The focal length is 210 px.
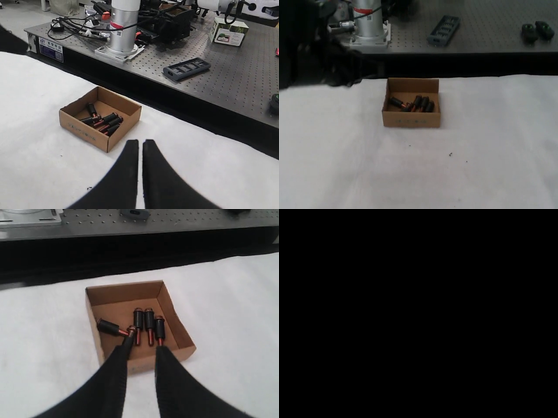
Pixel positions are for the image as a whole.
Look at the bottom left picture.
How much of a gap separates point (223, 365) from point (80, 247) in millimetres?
377

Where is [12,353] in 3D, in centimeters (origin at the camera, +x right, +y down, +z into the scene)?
(-19.5, 7.6, 33.4)

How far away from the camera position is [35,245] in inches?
16.91

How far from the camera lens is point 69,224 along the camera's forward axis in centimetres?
48.2

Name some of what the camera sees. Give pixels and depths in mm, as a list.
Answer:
- box (124,294): 427 mm

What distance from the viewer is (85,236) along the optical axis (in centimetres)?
46.4

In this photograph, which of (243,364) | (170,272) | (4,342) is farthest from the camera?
(170,272)

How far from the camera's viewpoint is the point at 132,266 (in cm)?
49.8

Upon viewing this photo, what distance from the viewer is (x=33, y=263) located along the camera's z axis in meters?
0.441

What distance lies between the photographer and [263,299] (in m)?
0.562

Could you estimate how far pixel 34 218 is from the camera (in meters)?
0.475

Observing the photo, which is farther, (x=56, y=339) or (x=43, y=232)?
(x=43, y=232)

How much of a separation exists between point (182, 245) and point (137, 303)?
23.1 cm

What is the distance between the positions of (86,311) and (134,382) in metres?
0.160

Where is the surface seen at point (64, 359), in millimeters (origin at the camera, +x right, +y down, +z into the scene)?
(-120, 88, 345)

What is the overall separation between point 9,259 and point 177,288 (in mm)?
356

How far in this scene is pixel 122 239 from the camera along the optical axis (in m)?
0.498

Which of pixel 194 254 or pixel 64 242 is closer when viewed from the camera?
pixel 64 242
